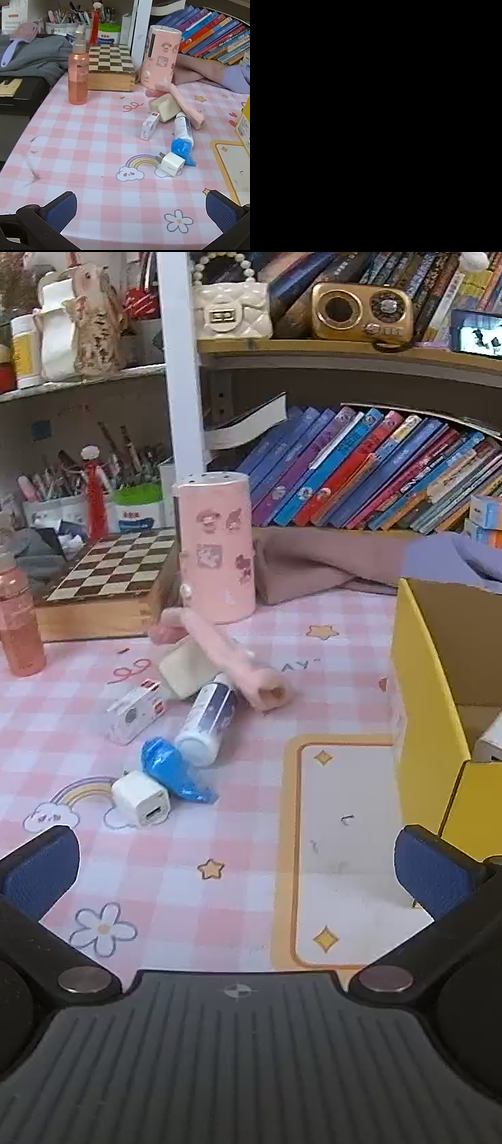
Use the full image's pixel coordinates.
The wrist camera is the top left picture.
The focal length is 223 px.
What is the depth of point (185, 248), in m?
0.261
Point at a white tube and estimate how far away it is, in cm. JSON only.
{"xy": [183, 126], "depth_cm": 41.3}
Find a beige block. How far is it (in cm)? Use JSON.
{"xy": [165, 107], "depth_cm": 44.9}
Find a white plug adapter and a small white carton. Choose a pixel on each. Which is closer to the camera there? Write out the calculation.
White plug adapter: pixel (173, 163), depth ≈ 34.2 cm
Small white carton: pixel (149, 126), depth ≈ 39.9 cm
Compare the depths: 34.2 < 39.9
Closer: white plug adapter
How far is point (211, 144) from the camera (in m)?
0.440
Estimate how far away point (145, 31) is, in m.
0.648
